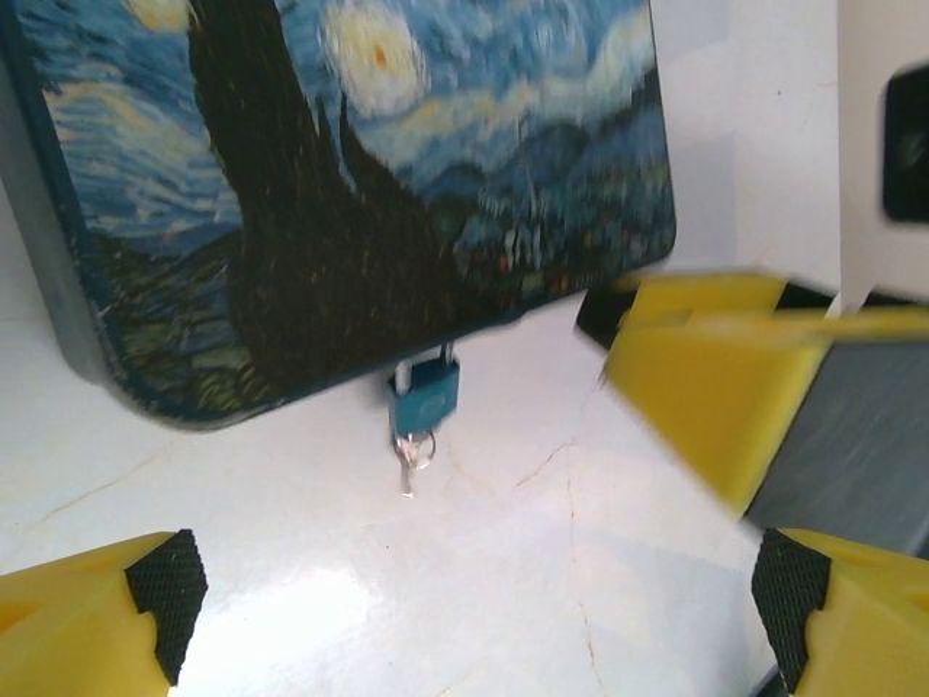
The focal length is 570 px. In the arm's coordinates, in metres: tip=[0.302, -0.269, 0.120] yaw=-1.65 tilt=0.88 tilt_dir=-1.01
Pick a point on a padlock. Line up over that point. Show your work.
Padlock: pixel (424, 397)
Spot straight below the gripper: (232, 475)
Error right in the picture ≈ 0.050 m
Error up in the picture ≈ 0.022 m
Picture right, in the arm's axes = (cos(yaw), sin(yaw)) = (cos(-1.65), sin(-1.65)) = (-0.079, -0.997)
Picture up, in the arm's axes = (-sin(yaw), cos(yaw)) = (0.997, -0.079)
Move = error right · picture right + error up · picture up = 0.050 · (-0.079, -0.997) + 0.022 · (0.997, -0.079) = (0.018, -0.052) m
Target = tip + move = (0.302, -0.269) + (0.018, -0.052) = (0.320, -0.321) m
Distance to move = √(0.018² + (-0.052)²) = 0.055 m
Lined up to begin with (within 0.02 m)? 0.055 ≥ 0.02, so no
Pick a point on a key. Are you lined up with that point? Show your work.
Key: pixel (414, 462)
Spot straight below the gripper: (232, 475)
Error right in the picture ≈ 0.068 m
Error up in the picture ≈ -0.005 m (measured parallel to the ground, though from here the point appears above the landing spot)
Picture right, in the arm's axes = (cos(yaw), sin(yaw)) = (cos(-1.65), sin(-1.65)) = (-0.079, -0.997)
Picture up, in the arm's axes = (-sin(yaw), cos(yaw)) = (0.997, -0.079)
Move = error right · picture right + error up · picture up = 0.068 · (-0.079, -0.997) + (-0.005) · (0.997, -0.079) = (-0.010, -0.067) m
Target = tip + move = (0.302, -0.269) + (-0.010, -0.067) = (0.292, -0.336) m
Distance to move = √((-0.010)² + (-0.067)²) = 0.068 m
Lined up (within 0.02 m)? 0.068 ≥ 0.02, so no
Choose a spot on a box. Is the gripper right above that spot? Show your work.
Box: pixel (365, 161)
Spot straight below the gripper: (232, 475)
Error right in the picture ≈ -0.004 m
Error up in the picture ≈ 0.072 m
Picture right, in the arm's axes = (cos(yaw), sin(yaw)) = (cos(-1.65), sin(-1.65)) = (-0.079, -0.997)
Picture up, in the arm's axes = (-sin(yaw), cos(yaw)) = (0.997, -0.079)
Move = error right · picture right + error up · picture up = -0.004 · (-0.079, -0.997) + 0.072 · (0.997, -0.079) = (0.072, -0.002) m
Target = tip + move = (0.302, -0.269) + (0.072, -0.002) = (0.374, -0.271) m
Distance to move = √(0.072² + (-0.002)²) = 0.072 m
Lined up (within 0.02 m)? 0.072 ≥ 0.02, so no
